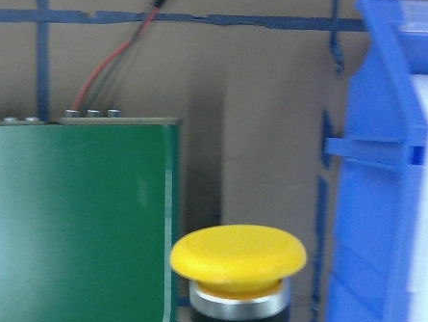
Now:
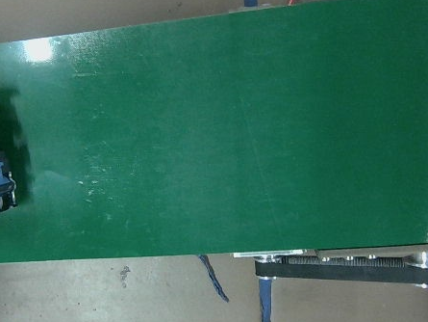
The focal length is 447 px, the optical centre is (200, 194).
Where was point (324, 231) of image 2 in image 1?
[74, 321]
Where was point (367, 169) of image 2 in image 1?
[113, 270]
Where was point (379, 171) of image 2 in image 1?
[122, 272]
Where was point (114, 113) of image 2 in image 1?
out of view
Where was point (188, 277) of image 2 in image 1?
out of view
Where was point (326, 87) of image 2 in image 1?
[80, 198]
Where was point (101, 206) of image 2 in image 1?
out of view
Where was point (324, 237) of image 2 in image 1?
out of view
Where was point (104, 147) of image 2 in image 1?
out of view
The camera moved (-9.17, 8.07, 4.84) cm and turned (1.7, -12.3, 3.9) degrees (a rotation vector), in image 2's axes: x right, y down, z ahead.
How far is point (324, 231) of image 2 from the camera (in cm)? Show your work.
Match in image 1: (74, 321)
Lens distortion: small
With the camera's turn undone = (74, 321) rotated by (-1.7, 12.3, -3.9) degrees = (181, 336)
Parallax in x = 181 - 324 = -143 px
Pixels from centre = 181 - 200 = -19 px
Depth = (focal length * move right - pixels from centre * move ahead) / parallax = (447 * (-9.17) - (-19) * 4.84) / (-143) = (-4098.99 - (-91.96)) / (-143) = -4007.03 / (-143) = 28.0 cm
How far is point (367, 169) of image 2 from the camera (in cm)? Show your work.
Match in image 1: (113, 270)
Lens distortion: small
With the camera's turn undone = (113, 270) rotated by (-1.7, 12.3, -3.9) degrees = (215, 285)
Parallax in x = 215 - 367 = -152 px
Pixels from centre = 215 - 200 = 15 px
Depth = (focal length * move right - pixels from centre * move ahead) / parallax = (447 * (-9.17) - 15 * 4.84) / (-152) = (-4098.99 - 72.6) / (-152) = -4171.59 / (-152) = 27.4 cm
